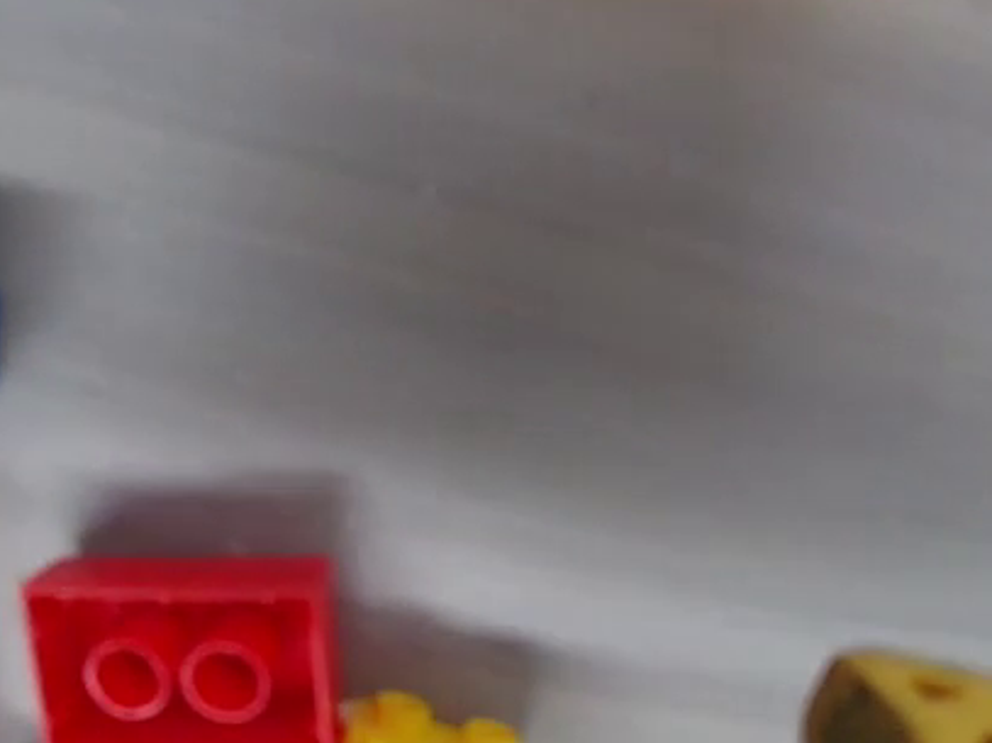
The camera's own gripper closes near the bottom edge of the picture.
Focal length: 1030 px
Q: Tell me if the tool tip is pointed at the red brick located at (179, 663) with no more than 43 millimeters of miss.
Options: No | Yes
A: No
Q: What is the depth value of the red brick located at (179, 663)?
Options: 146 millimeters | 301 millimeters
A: 146 millimeters
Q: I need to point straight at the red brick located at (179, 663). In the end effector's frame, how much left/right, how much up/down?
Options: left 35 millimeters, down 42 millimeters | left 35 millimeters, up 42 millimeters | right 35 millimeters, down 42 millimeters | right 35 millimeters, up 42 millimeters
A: left 35 millimeters, down 42 millimeters
